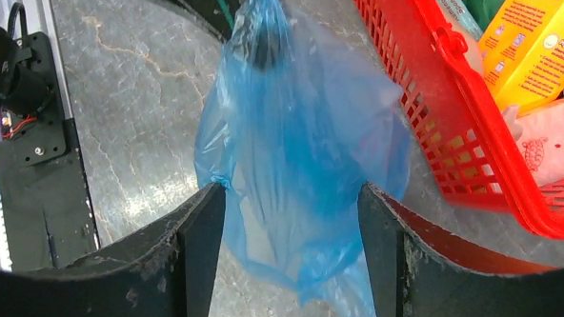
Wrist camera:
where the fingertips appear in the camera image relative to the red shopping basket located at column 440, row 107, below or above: below
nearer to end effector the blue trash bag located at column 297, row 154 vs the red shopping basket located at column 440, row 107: the blue trash bag
